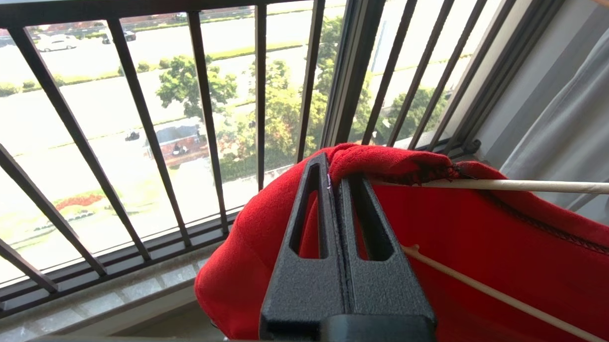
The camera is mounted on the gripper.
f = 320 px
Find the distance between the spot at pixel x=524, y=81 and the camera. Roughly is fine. approx. 1.35 metres
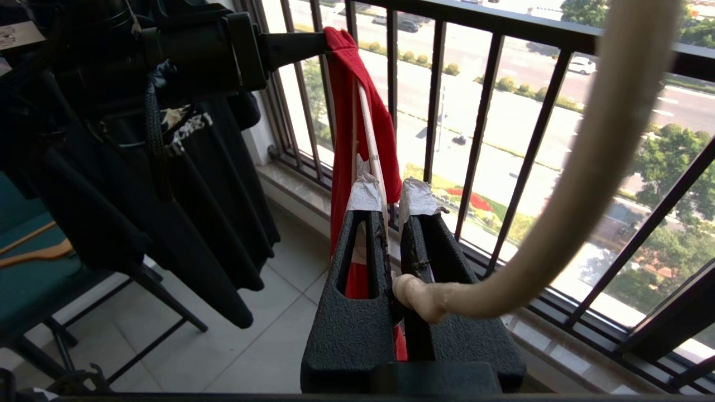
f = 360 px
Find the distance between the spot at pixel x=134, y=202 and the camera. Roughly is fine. approx. 0.57 metres
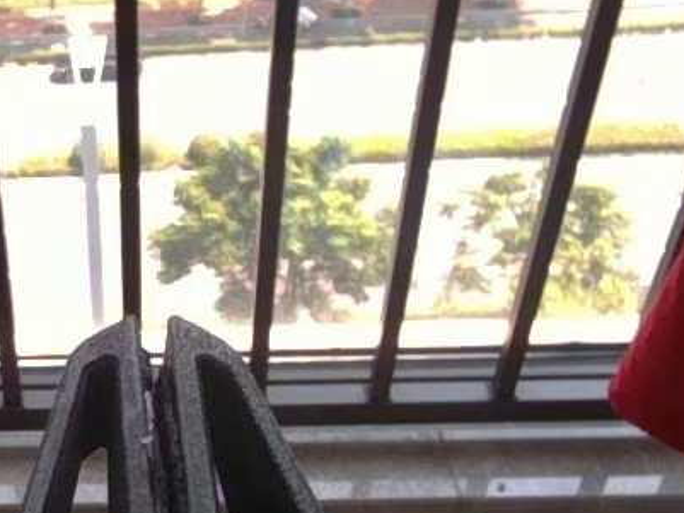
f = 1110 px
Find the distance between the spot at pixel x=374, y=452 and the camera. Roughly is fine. approx. 1.25 metres
